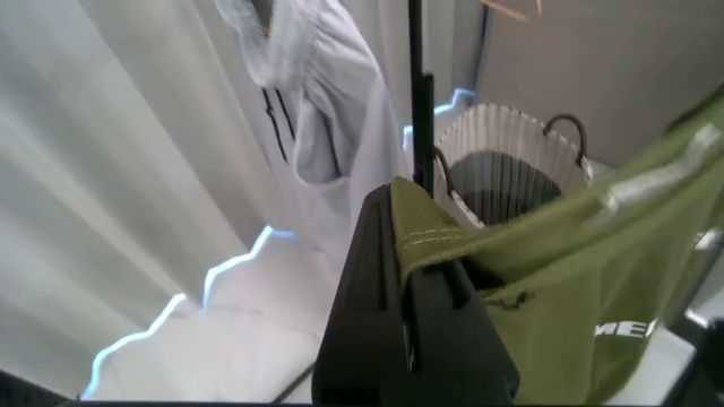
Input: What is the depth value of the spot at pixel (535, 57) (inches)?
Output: Estimated at 54.5 in.
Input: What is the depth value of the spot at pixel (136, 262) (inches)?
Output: Estimated at 43.1 in.
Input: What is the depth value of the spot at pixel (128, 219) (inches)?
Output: Estimated at 39.5 in.
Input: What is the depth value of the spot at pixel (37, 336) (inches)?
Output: Estimated at 39.2 in.
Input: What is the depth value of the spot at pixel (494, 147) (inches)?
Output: Estimated at 43.6 in.
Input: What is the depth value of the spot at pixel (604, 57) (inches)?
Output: Estimated at 48.6 in.
